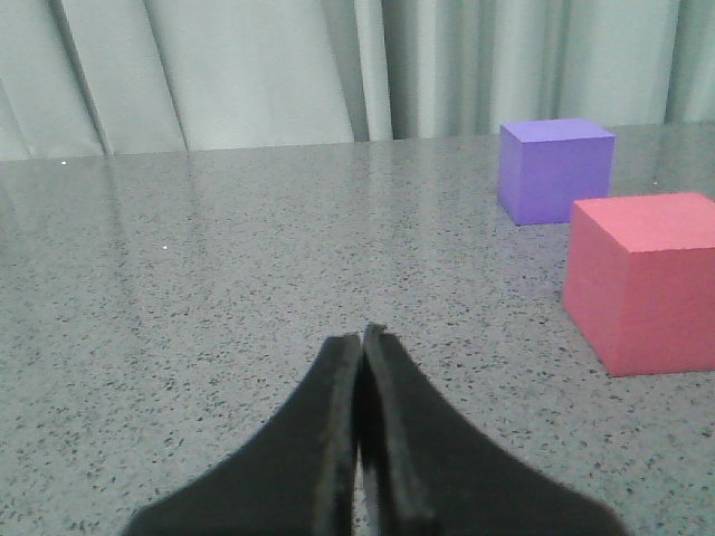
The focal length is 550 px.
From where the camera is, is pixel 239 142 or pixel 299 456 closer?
pixel 299 456

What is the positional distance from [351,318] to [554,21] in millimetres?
478

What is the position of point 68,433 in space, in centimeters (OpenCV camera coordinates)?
(-11.7, 7.7, 22.3)

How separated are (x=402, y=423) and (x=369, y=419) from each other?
0.075ft

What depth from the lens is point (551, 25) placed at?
1.983 feet

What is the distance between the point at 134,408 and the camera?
23.4 centimetres

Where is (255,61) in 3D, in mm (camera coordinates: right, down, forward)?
(-113, -198, 602)

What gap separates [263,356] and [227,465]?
197 millimetres

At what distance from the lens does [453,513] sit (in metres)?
0.059

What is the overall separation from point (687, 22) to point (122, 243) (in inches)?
24.12

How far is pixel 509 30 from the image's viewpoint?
1.936 ft

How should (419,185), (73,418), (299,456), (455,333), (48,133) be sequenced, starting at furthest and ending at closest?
(48,133) → (419,185) → (455,333) → (73,418) → (299,456)

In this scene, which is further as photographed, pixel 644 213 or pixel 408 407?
pixel 644 213

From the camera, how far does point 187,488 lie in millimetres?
63

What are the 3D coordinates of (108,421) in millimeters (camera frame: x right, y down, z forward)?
(-103, 74, 228)

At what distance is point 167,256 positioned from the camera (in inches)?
14.74

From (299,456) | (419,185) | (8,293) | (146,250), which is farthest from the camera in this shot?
(419,185)

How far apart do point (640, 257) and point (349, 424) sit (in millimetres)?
167

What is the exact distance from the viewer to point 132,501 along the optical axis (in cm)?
19.0

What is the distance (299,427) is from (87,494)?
0.158 meters

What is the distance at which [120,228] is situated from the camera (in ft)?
1.406

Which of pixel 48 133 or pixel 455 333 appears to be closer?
pixel 455 333

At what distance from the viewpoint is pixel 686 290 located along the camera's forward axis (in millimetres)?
215
